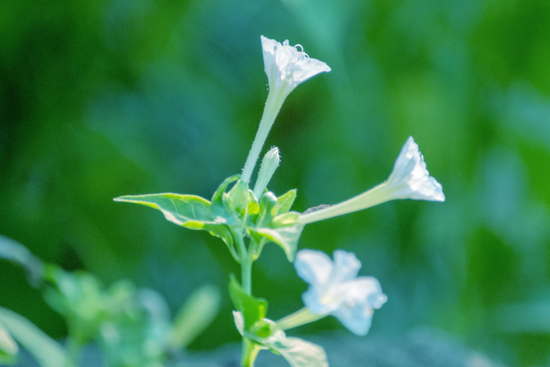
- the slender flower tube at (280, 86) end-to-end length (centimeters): 4.3
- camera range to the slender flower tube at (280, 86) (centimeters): 22.7
